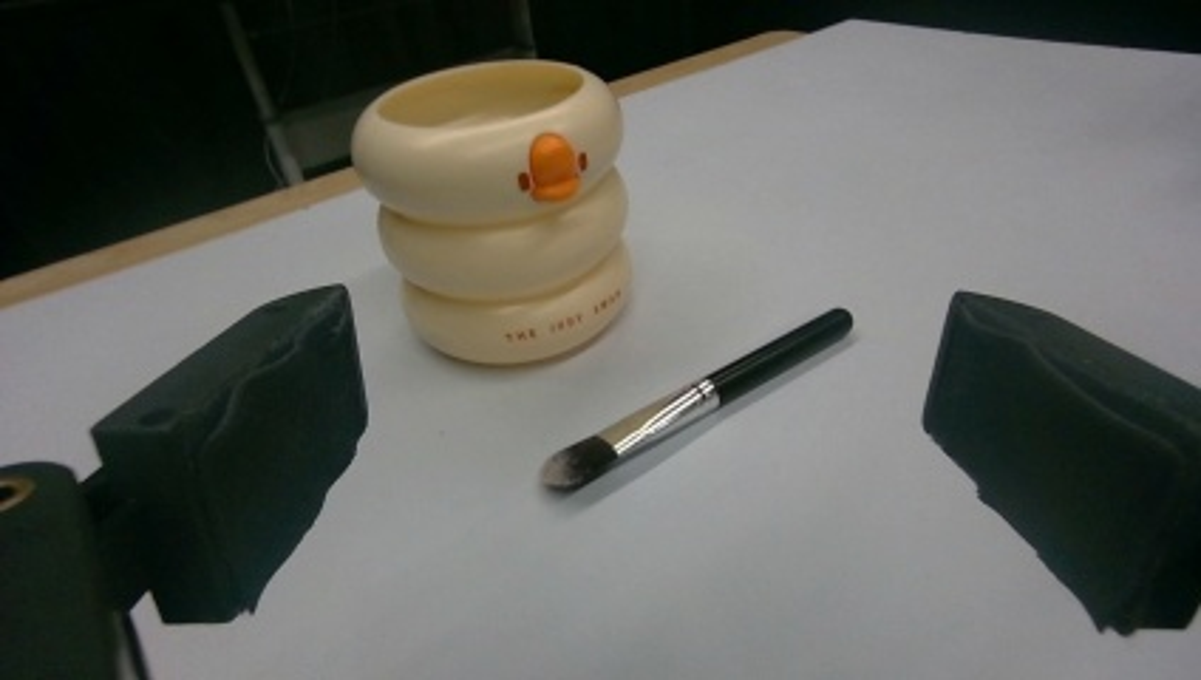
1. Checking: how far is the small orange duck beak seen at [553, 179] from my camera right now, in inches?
8.1 inches
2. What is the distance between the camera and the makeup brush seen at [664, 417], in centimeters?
21.7 centimeters
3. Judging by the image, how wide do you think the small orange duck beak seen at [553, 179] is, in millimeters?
17 millimeters
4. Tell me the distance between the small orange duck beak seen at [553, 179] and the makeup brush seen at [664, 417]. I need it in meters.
0.090 meters
